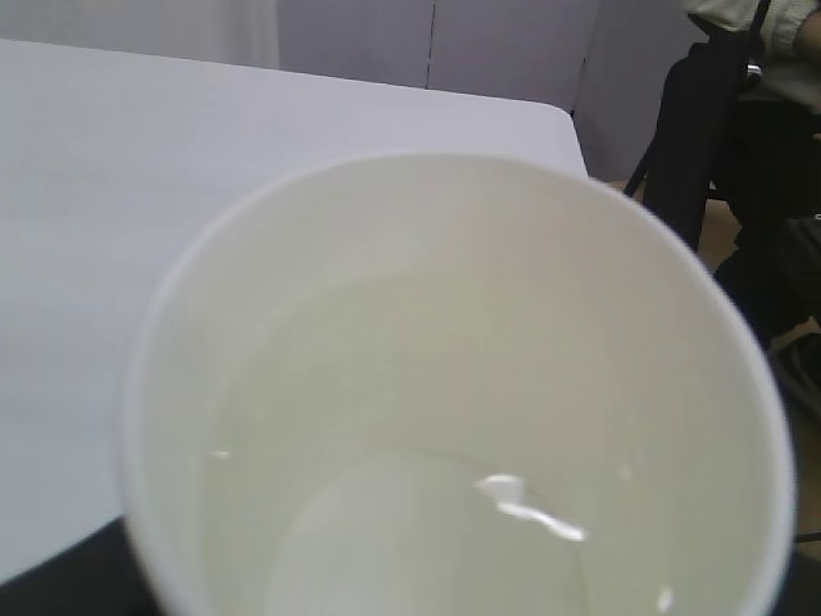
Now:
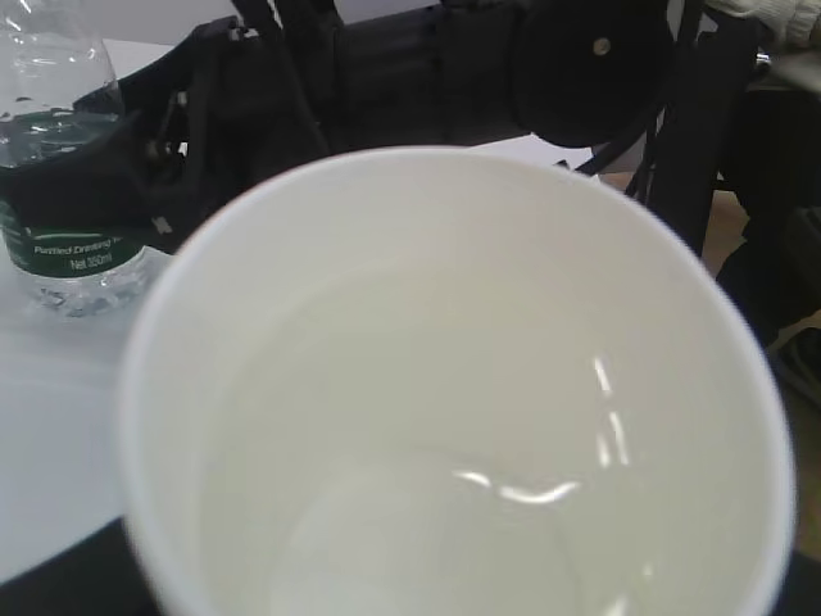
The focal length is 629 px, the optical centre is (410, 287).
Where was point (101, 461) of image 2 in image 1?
[90, 473]
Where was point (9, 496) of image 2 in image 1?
out of view
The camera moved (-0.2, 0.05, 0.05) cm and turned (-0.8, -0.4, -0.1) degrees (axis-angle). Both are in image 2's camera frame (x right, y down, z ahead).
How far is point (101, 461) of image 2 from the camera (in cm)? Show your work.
Same point in image 1: (90, 473)
Lens distortion: small
Without the rotation = (90, 473) rotated by (0.8, 0.4, 0.1) degrees = (96, 462)
Shift in x = 96 − 101 = -5 px, too small to triangulate
Estimated depth ≈ 25.7 cm
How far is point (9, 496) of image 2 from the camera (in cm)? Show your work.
Same point in image 1: out of view, so can't triangulate
Estimated depth ≈ 24.2 cm
